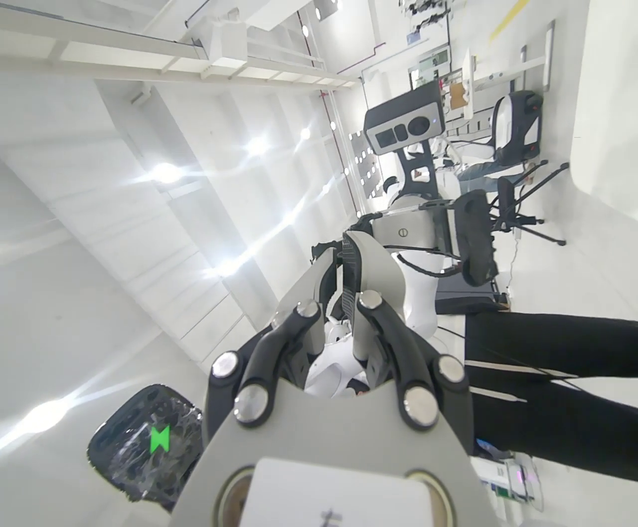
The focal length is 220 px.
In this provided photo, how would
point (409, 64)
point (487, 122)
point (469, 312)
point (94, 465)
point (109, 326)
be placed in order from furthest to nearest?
point (409, 64), point (109, 326), point (487, 122), point (469, 312), point (94, 465)

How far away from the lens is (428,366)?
0.234ft

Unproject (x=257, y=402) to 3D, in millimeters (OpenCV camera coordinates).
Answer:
(-20, 40, 57)

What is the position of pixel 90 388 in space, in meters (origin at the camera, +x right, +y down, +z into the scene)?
(-3.897, 2.230, 3.473)

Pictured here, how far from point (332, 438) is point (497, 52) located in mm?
4738

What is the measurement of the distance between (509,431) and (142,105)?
6.073 metres

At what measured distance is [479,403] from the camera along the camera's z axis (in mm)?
656

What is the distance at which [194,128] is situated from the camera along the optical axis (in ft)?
14.418

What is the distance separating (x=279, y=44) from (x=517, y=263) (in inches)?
275.22

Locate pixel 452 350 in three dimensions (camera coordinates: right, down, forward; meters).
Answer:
(0.380, 0.344, 0.736)

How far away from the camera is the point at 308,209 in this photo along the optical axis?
6307 mm

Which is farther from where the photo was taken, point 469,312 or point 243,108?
point 243,108

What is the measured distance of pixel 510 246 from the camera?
3308 mm

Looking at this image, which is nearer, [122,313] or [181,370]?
[122,313]

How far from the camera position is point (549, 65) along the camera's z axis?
1.889 metres

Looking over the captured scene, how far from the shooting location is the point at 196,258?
4334mm

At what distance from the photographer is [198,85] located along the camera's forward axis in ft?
14.585

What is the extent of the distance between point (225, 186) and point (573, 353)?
5.401 m

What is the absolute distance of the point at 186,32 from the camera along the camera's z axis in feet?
13.849

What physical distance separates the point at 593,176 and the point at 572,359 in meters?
0.543

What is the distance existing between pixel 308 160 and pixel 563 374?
6.488 metres

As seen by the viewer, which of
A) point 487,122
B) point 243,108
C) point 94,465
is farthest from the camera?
point 243,108

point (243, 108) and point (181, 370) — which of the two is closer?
point (181, 370)
